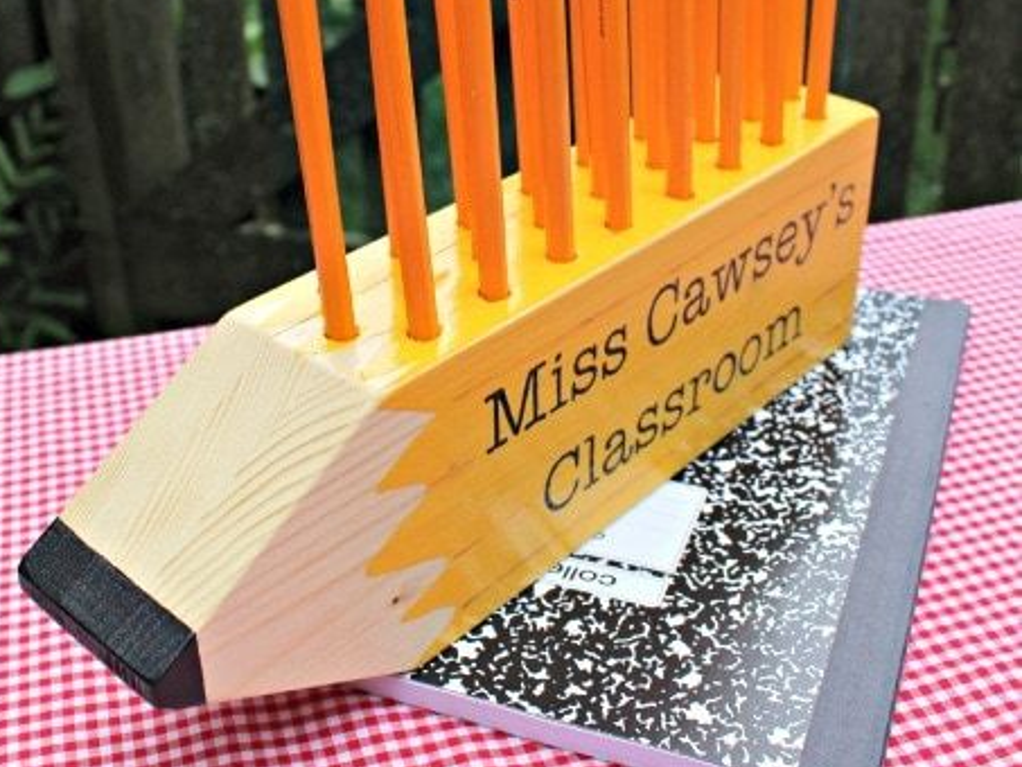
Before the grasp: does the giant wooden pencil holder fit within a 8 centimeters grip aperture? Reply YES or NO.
NO

